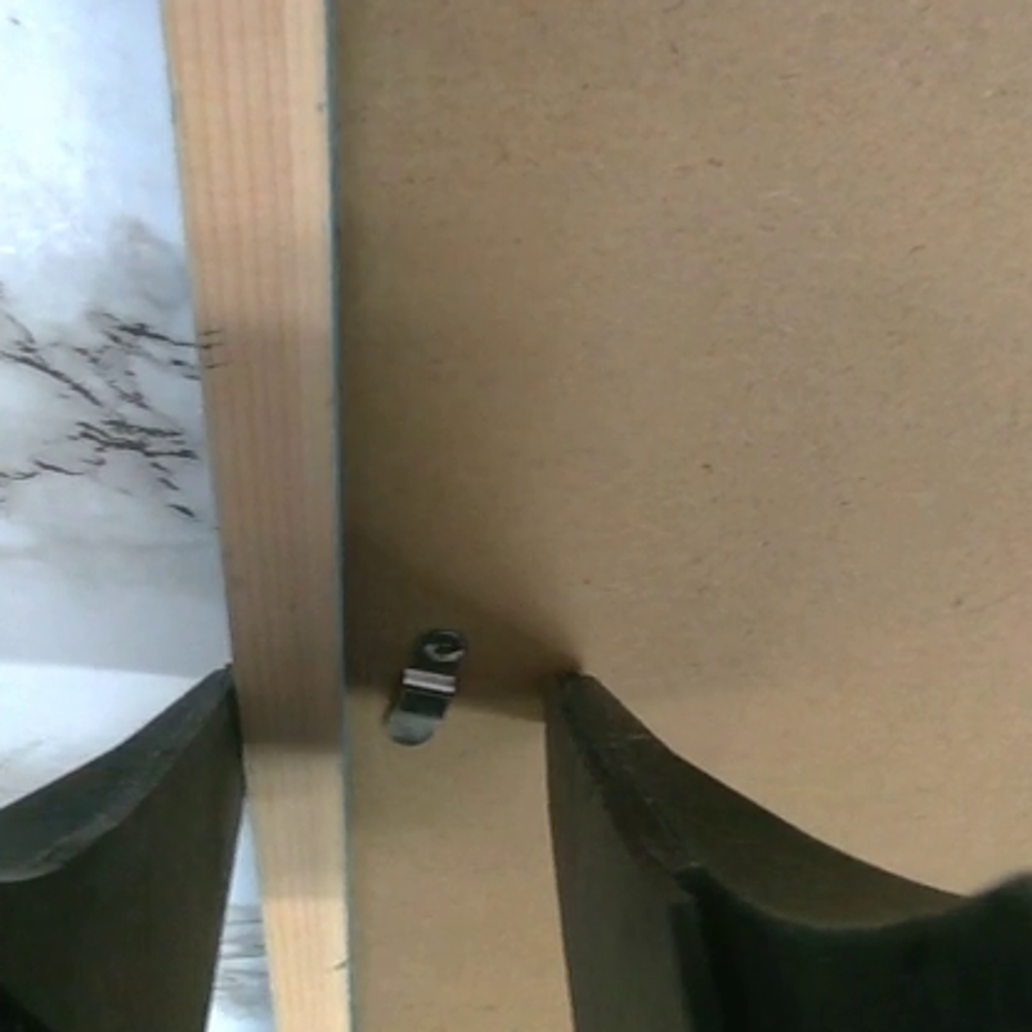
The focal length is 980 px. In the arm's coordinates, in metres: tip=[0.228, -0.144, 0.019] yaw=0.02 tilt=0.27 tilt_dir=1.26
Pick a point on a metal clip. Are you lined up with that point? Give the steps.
Metal clip: pixel (428, 687)
Going straight down, the gripper lands at: (407, 699)
Error right in the image ≈ 0.003 m
Error up in the image ≈ 0.003 m
Image right, in the arm's axes = (cos(yaw), sin(yaw)) = (cos(0.02), sin(0.02)) = (1.000, 0.020)
Image up, in the arm's axes = (-sin(yaw), cos(yaw)) = (-0.020, 1.000)
Move = error right · image right + error up · image up = 0.003 · (1.000, 0.020) + 0.003 · (-0.020, 1.000) = (0.003, 0.003) m
Goal = tip + move = (0.228, -0.144) + (0.003, 0.003) = (0.231, -0.141) m
Distance to move = √(0.003² + 0.003²) = 0.004 m
Lined up (within 0.02 m)? 0.004 < 0.02, so yes
